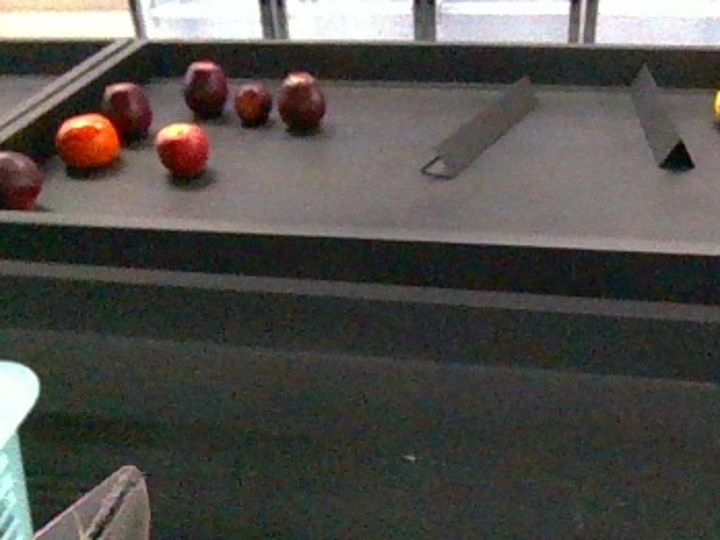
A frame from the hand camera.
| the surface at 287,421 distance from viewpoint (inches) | 29.7 |
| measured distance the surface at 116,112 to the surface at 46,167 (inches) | 5.7 |
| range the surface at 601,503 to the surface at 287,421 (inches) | 11.3 |
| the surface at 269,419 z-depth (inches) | 29.9 |
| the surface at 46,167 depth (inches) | 50.3 |
